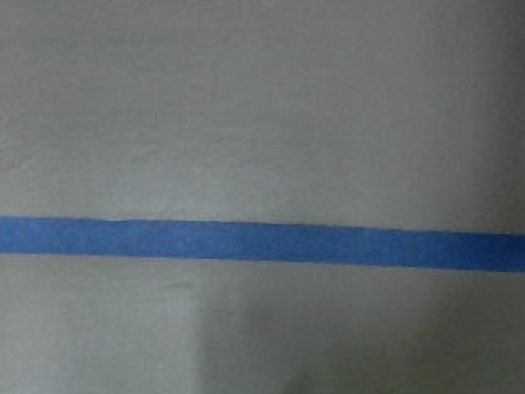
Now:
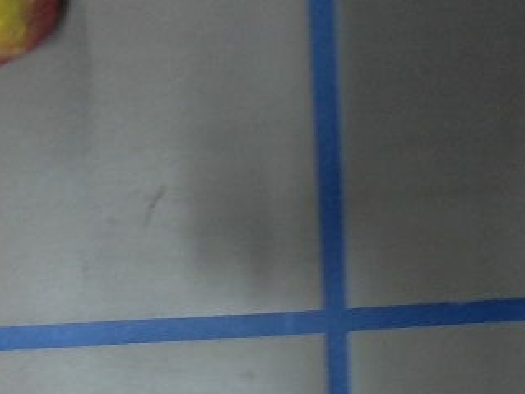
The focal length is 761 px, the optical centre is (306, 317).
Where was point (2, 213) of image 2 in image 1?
out of view
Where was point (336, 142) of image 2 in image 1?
out of view
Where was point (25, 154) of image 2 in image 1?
out of view
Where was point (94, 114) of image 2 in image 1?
out of view
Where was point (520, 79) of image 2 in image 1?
out of view
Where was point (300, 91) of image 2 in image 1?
out of view
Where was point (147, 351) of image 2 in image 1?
out of view
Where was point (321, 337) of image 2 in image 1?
out of view
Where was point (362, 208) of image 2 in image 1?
out of view
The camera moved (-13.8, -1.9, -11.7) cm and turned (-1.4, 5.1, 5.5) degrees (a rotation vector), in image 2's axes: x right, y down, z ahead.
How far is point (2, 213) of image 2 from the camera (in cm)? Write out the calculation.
Same point in image 1: out of view, so can't triangulate
Depth by eye ≈ 29.9 cm
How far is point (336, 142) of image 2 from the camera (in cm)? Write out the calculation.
Same point in image 1: out of view, so can't triangulate
Depth by eye ≈ 29.7 cm
